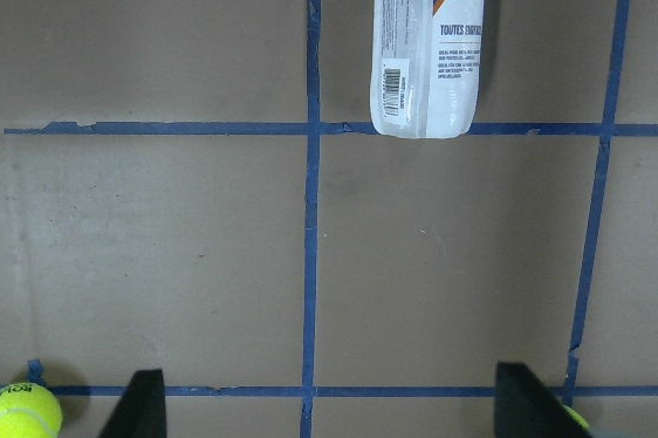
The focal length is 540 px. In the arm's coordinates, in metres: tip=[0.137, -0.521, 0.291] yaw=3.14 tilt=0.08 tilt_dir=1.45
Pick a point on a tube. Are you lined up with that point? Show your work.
Tube: pixel (430, 19)
Going straight down, the gripper lands at: (304, 192)
Error right in the picture ≈ 0.081 m
Error up in the picture ≈ 0.128 m
Picture right, in the arm's axes = (cos(yaw), sin(yaw)) = (cos(3.14), sin(3.14)) = (-1.000, 0.002)
Picture up, in the arm's axes = (-sin(yaw), cos(yaw)) = (-0.002, -1.000)
Move = error right × picture right + error up × picture up = 0.081 × (-1.000, 0.002) + 0.128 × (-0.002, -1.000) = (-0.081, -0.128) m
Target = tip + move = (0.137, -0.521) + (-0.081, -0.128) = (0.056, -0.649) m
Distance to move = √((-0.081)² + (-0.128)²) = 0.151 m
Lined up (within 0.02 m)? 0.151 ≥ 0.02, so no
